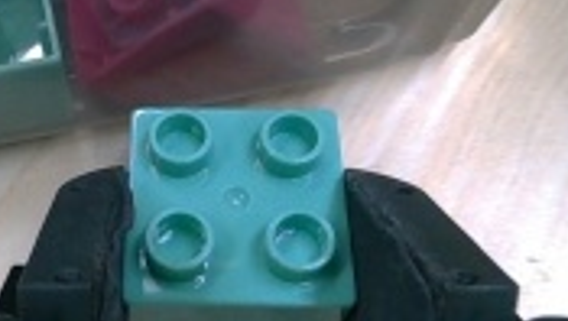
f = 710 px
Operator: the spot at x=303, y=50 further than 23 centimeters from cam
(yes/no)
Robot: no
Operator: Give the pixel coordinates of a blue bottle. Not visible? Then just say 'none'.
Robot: none
